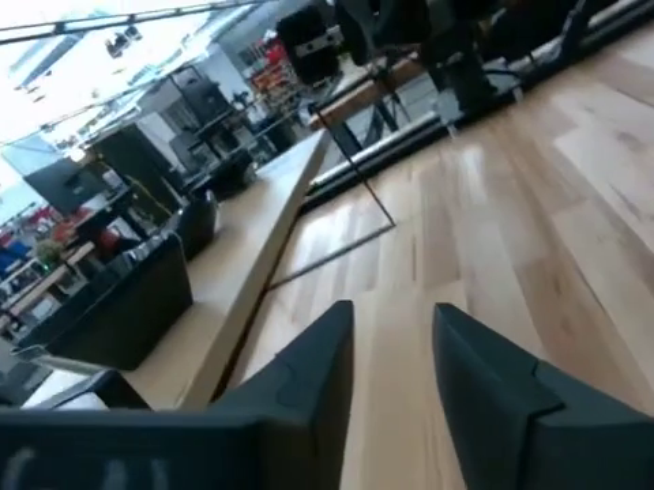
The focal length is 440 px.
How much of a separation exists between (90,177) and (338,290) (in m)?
4.389

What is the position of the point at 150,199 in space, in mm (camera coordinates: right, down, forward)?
(-1744, -453, 4523)

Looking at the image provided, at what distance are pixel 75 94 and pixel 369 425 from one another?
4.943 metres

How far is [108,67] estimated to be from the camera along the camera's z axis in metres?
4.420

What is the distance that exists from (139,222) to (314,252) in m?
4.110

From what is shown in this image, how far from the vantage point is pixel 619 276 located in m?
0.279

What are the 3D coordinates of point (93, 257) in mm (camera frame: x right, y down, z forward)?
(-1964, 111, 3861)

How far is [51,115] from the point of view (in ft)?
13.882

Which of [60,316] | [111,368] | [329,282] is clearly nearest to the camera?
[111,368]

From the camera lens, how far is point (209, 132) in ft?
15.542

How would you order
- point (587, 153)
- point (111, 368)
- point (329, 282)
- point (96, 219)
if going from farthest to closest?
point (96, 219) → point (329, 282) → point (587, 153) → point (111, 368)

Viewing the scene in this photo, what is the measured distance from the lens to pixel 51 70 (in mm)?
4259

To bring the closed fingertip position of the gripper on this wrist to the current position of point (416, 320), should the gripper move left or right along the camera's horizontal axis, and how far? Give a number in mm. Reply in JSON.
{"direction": "right", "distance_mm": 59}

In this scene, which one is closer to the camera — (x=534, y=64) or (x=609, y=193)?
(x=609, y=193)

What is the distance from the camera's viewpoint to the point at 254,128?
4838 millimetres

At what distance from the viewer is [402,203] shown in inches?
23.20

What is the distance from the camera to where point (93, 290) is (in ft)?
0.960

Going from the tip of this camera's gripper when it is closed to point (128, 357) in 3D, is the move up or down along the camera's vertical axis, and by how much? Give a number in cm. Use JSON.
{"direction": "down", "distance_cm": 3.8}

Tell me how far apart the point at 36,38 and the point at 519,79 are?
4.698 m

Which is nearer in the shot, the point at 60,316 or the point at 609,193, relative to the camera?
the point at 60,316

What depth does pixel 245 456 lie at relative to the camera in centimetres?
3.6

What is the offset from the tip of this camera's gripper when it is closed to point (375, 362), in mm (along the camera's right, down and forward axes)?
(22, 78, 256)

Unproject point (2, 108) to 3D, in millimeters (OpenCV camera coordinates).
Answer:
(-2811, -1188, 4028)

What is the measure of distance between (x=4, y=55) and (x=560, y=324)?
506.2 centimetres

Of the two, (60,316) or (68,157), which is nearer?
(60,316)

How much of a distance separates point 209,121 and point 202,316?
481.0 centimetres

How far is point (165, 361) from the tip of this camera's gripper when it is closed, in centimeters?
15.6
